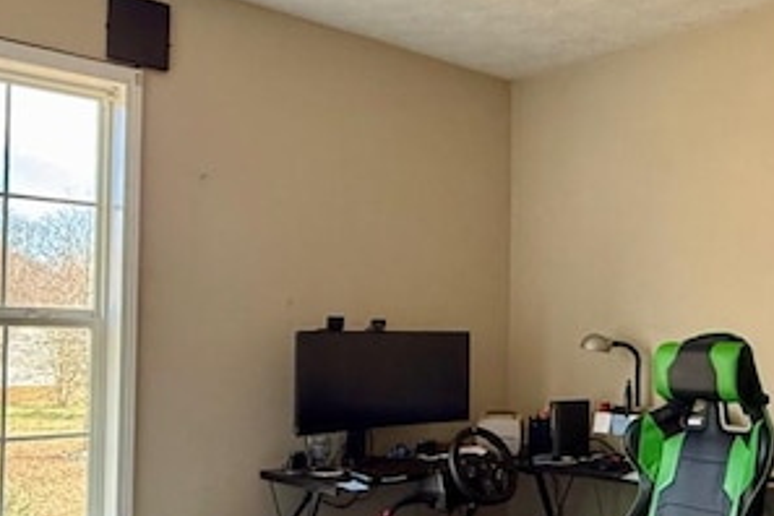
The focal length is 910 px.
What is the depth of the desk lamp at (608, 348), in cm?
379.3
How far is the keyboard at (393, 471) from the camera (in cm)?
331.3
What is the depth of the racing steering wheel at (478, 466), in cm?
324.4
